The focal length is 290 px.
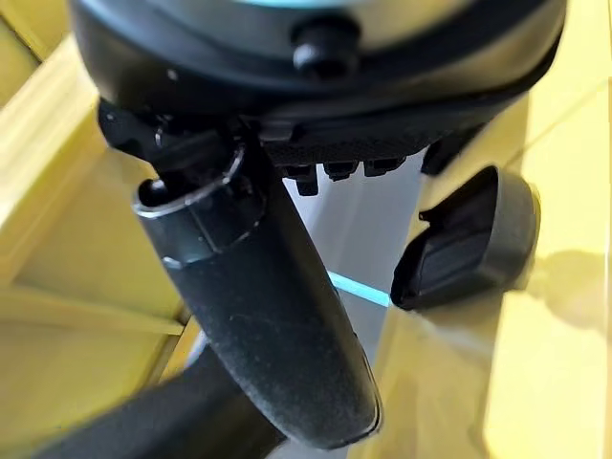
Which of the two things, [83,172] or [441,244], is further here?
[441,244]

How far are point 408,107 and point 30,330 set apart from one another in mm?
263

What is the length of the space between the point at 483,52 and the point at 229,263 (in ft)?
0.20

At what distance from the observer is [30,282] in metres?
0.18

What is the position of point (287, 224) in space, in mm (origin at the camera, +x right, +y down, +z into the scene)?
(-4, -4, 67)

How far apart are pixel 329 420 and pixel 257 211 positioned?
0.06 m

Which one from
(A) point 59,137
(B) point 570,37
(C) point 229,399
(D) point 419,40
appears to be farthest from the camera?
(B) point 570,37

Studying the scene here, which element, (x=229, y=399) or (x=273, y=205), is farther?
(x=229, y=399)

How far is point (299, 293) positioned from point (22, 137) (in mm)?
257

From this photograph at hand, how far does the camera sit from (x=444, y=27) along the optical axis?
0.158 ft

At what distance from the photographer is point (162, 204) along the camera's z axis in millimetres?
62

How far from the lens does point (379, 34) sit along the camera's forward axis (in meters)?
0.05

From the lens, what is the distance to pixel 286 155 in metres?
0.08

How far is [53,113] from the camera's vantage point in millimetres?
208

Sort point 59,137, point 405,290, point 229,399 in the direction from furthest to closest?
point 405,290
point 59,137
point 229,399

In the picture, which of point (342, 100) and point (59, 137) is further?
point (59, 137)

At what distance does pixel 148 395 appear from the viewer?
134 millimetres

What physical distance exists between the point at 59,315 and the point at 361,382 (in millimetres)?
222

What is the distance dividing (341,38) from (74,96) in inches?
9.87

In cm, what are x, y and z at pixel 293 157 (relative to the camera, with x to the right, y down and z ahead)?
(-0.3, -2.2, 7.9)

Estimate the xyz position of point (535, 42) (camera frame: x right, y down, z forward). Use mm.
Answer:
(44, -37, 54)

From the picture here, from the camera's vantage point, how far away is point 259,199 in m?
0.06

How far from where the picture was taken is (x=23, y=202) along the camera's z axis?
171 millimetres
